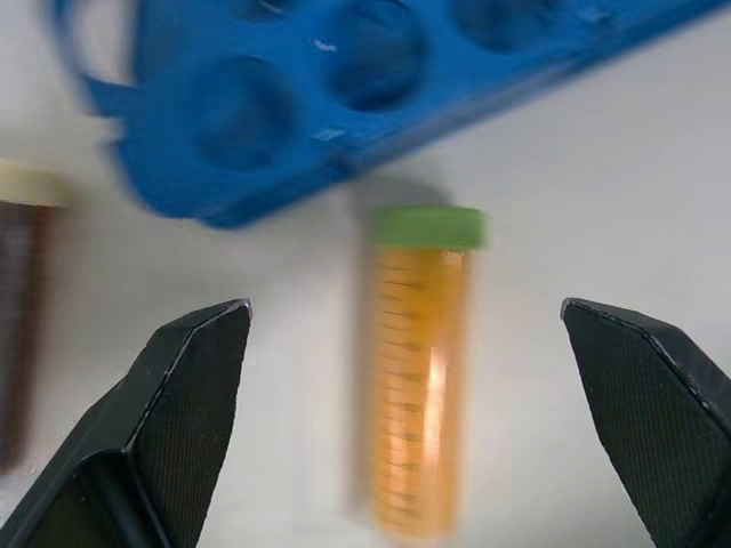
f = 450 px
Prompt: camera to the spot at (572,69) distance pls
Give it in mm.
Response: Approx. 140 millimetres

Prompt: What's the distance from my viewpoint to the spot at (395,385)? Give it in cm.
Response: Approx. 14.2 centimetres

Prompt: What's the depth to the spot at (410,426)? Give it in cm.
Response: Approx. 14.0 centimetres

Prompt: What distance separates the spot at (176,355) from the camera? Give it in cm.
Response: Approx. 6.8 centimetres

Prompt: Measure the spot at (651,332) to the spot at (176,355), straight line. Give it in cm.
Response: Approx. 7.5 centimetres

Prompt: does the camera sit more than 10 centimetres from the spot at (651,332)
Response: No

